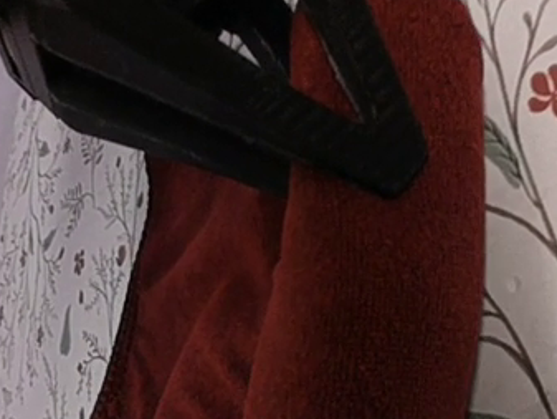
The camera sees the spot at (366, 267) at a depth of 11 centimetres.
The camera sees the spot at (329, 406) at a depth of 10 centimetres.
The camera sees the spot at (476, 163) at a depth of 12 centimetres.
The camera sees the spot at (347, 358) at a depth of 10 centimetres.
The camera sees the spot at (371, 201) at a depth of 11 centimetres.
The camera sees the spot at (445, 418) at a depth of 10 centimetres.
